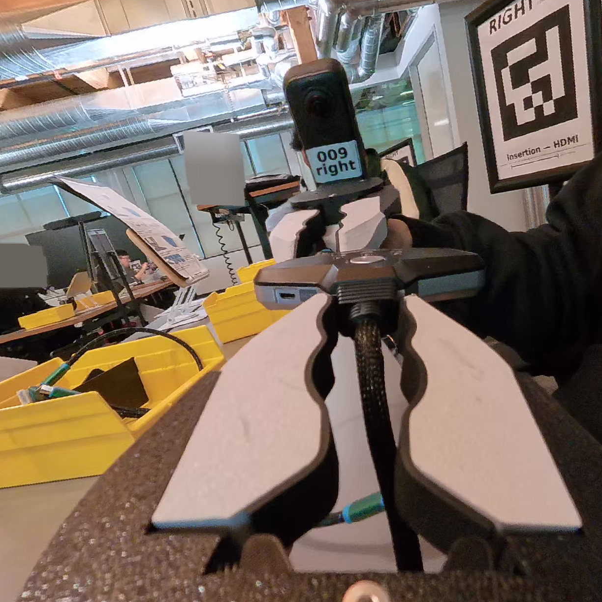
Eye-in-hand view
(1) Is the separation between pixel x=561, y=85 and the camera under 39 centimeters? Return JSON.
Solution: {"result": false}
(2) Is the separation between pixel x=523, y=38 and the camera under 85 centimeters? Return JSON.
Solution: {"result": true}
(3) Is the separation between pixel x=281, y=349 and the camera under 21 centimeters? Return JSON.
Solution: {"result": true}
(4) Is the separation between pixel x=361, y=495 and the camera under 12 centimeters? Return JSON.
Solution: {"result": false}
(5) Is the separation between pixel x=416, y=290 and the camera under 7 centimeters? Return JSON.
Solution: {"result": false}
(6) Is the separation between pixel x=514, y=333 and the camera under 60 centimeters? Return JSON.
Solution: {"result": true}
